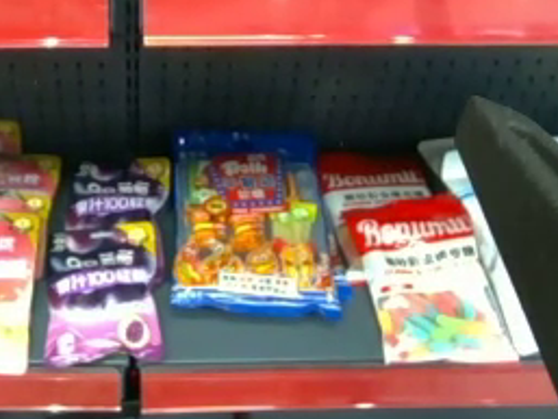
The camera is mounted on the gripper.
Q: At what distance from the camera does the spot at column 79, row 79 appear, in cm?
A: Roughly 74.6 cm from the viewpoint.
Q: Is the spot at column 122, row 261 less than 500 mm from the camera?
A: no
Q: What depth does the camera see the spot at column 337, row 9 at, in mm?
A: Estimated at 377 mm.
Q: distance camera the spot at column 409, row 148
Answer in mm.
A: 899 mm, roughly.
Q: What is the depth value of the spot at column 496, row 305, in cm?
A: The depth is 73.7 cm.
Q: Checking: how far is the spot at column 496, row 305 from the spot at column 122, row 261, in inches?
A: Best guess: 14.3 in.
